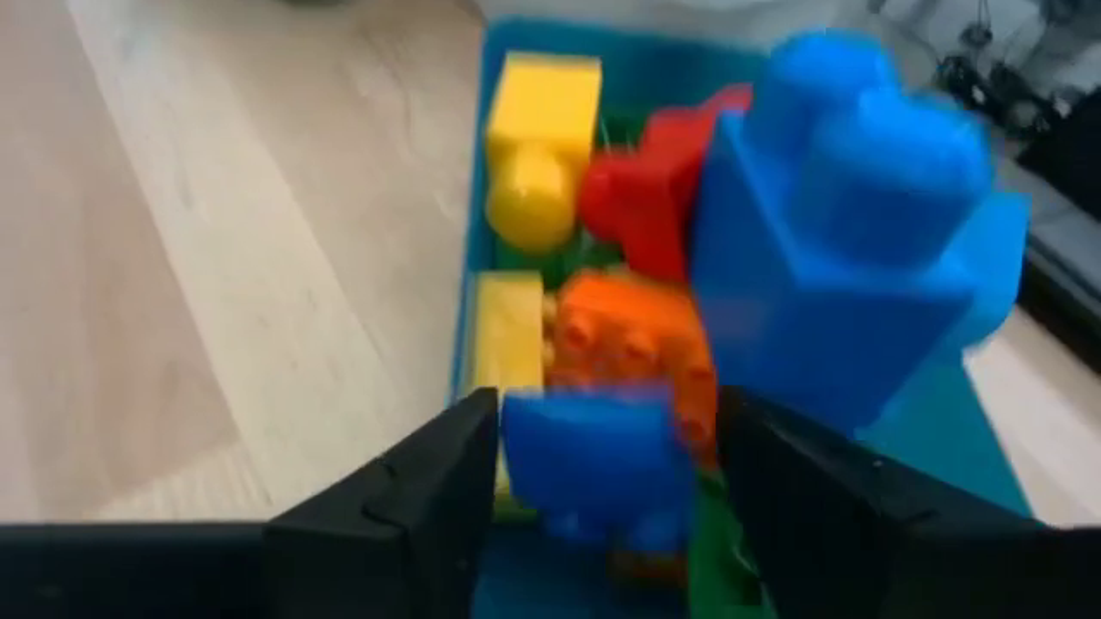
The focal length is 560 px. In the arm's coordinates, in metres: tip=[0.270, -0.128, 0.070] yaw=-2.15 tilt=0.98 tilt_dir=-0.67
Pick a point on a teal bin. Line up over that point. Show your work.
Teal bin: at (544, 578)
Where the gripper would land: (606, 407)
Gap right in the picture ≈ -0.004 m
Gap up in the picture ≈ -0.021 m
Picture right, in the arm's axes = (cos(yaw), sin(yaw)) = (cos(-2.15), sin(-2.15)) = (-0.547, -0.837)
Picture up, in the arm's axes = (-sin(yaw), cos(yaw)) = (0.837, -0.547)
Move = gap right × picture right + gap up × picture up = -0.004 × (-0.547, -0.837) + (-0.021) × (0.837, -0.547) = (-0.015, 0.015) m
New position = tip + move = (0.270, -0.128) + (-0.015, 0.015) = (0.255, -0.113) m
Distance to move = √((-0.015)² + 0.015²) = 0.021 m
Lined up already (within 0.02 m)? 0.021 ≥ 0.02, so no
